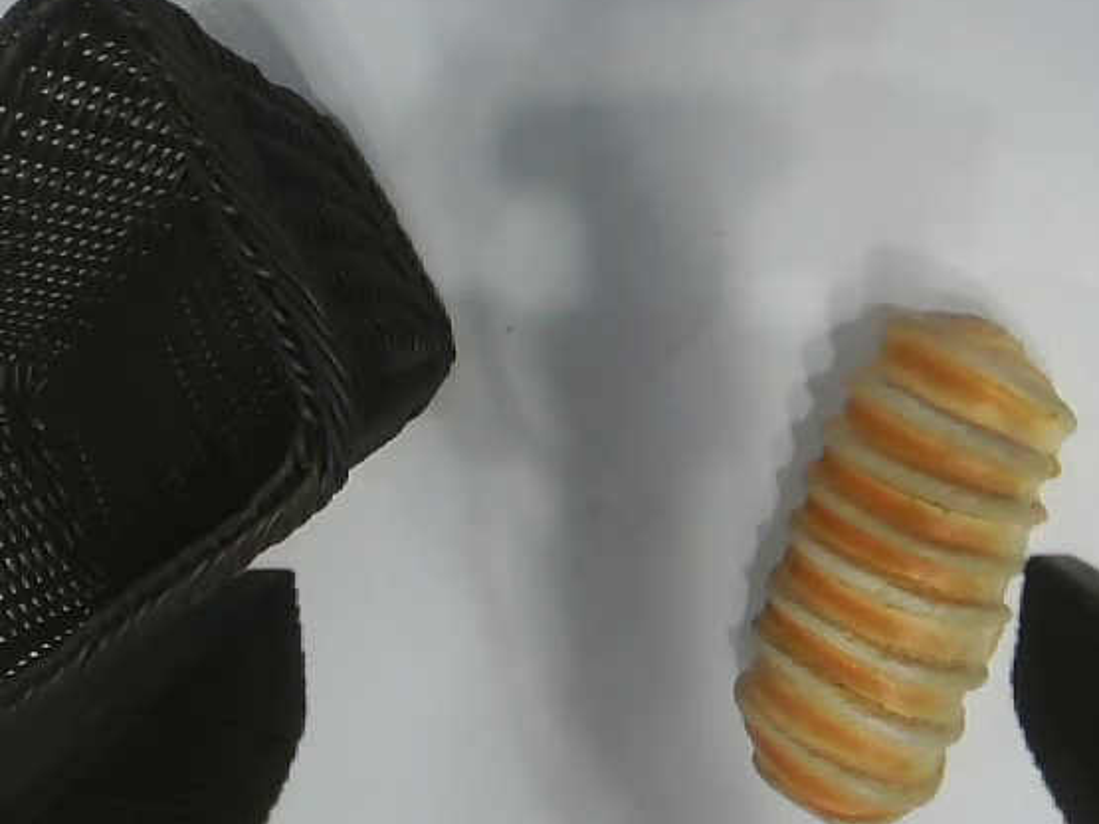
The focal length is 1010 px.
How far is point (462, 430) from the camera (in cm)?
36.7
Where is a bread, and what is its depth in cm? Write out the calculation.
Pixel: (899, 565)
Endpoints: (810, 812), (989, 322)
Span in pixels = √((989 − 810)² + (812 − 322)²) = 522 px
Actual span ≈ 13.9 cm
Distance from the camera = focal length × actual span / span in pixels = 1010 × 13.9 / 522 = 26.9 cm
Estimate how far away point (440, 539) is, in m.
0.371
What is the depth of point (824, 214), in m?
0.310
